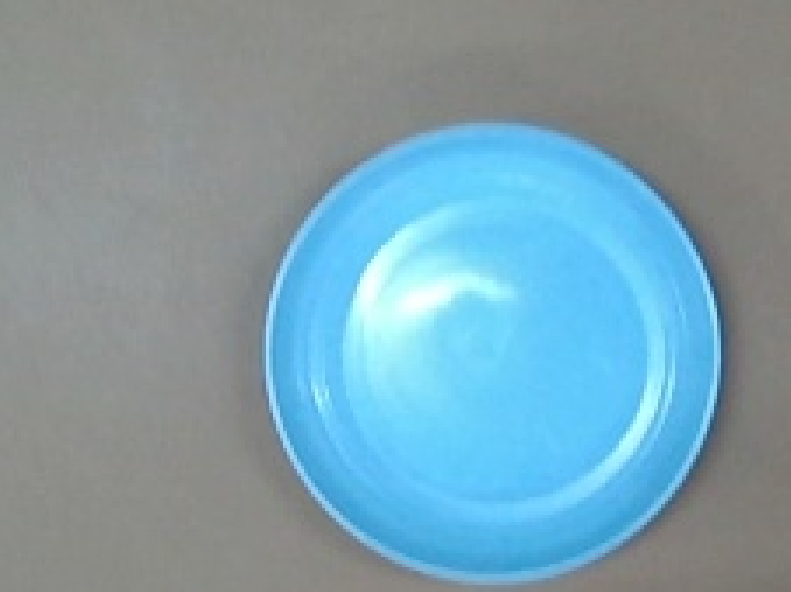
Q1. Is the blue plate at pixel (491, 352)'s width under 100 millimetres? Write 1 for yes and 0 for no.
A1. 0

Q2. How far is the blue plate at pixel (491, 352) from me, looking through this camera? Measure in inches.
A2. 24.2

